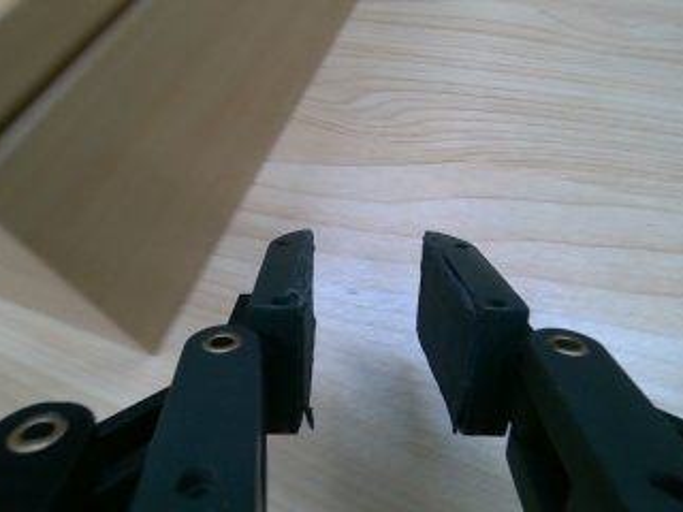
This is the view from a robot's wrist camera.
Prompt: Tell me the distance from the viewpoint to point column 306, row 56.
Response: 18.0cm

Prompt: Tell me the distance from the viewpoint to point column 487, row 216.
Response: 15.0cm

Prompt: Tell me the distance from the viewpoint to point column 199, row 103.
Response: 12.3cm

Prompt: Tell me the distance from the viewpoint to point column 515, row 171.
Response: 15.9cm

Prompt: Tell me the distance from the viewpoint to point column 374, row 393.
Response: 12.3cm

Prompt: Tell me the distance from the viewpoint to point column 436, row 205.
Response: 15.4cm

